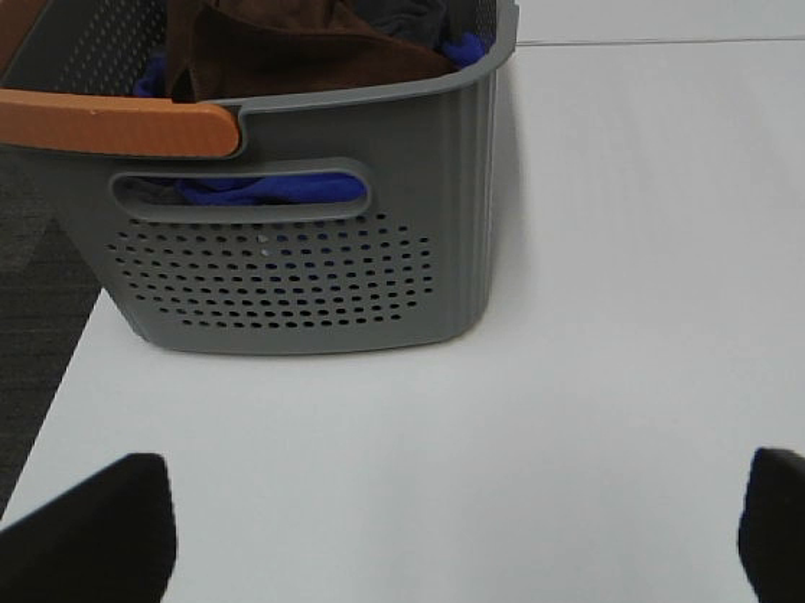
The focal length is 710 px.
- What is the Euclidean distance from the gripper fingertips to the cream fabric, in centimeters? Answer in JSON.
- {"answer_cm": null}
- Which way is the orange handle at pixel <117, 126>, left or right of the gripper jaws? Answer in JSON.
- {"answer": "left"}
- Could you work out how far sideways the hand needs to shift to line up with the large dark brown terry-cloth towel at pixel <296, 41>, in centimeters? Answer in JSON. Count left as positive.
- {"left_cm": 10.1}
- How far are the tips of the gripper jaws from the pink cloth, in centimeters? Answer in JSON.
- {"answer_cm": null}
